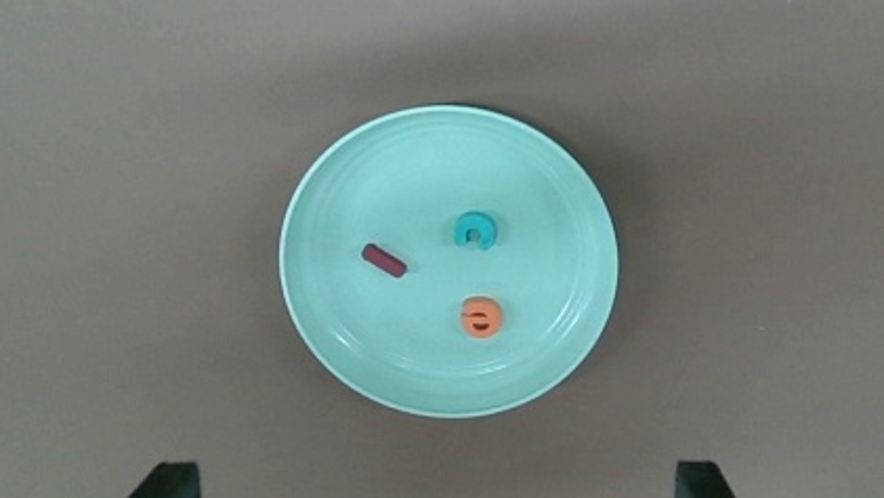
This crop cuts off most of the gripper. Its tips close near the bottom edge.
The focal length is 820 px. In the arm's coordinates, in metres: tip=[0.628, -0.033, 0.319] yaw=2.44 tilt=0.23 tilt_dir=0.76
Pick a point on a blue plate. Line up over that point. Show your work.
Blue plate: pixel (393, 185)
Going straight down, the gripper lands at: (486, 114)
Gap right in the image ≈ -0.056 m
Gap up in the image ≈ -0.046 m
Image right, in the arm's axes = (cos(yaw), sin(yaw)) = (cos(2.44), sin(2.44)) = (-0.764, 0.645)
Image up, in the arm's axes = (-sin(yaw), cos(yaw)) = (-0.645, -0.764)
Move = gap right · image right + gap up · image up = -0.056 · (-0.764, 0.645) + (-0.046) · (-0.645, -0.764) = (0.072, -0.001) m
New position = tip + move = (0.628, -0.033) + (0.072, -0.001) = (0.700, -0.034) m
Distance to move = √(0.072² + (-0.001)²) = 0.072 m
Lined up already (within 0.02 m)? 0.072 ≥ 0.02, so no
